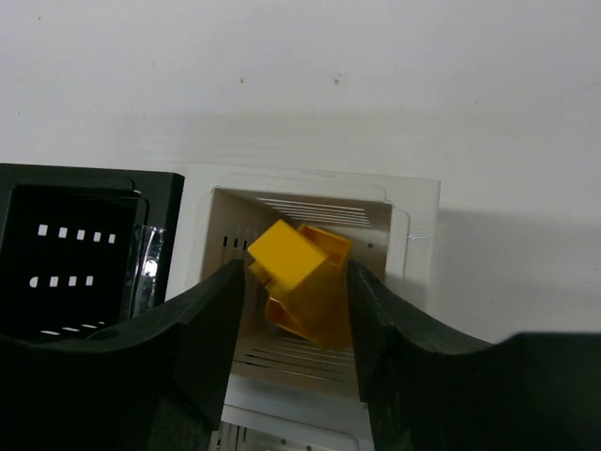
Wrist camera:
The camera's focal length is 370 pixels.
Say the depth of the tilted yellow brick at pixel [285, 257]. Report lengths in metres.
approx. 0.143 m
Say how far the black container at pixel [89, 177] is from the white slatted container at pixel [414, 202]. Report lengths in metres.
approx. 0.150 m
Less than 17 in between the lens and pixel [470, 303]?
yep
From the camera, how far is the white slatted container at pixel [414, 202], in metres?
approx. 0.137 m
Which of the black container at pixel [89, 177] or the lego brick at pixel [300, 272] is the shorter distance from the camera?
the lego brick
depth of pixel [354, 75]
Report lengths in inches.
approx. 11.3 in
